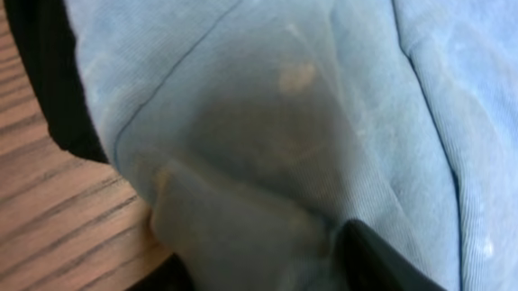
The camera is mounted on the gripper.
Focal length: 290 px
the blue cloth at pixel (317, 96) left/right from fingers (centimeters; positive means right)	1.0
axial distance tip to the blue cloth at pixel (317, 96) (centimeters)	1.4
